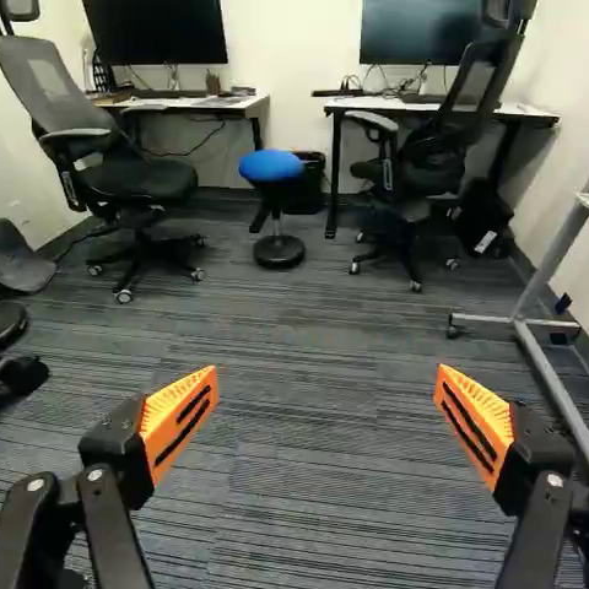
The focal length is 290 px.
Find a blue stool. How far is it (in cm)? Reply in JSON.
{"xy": [274, 172], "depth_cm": 138.4}
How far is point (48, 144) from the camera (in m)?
1.067
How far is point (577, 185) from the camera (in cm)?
136.3
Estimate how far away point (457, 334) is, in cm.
135.8
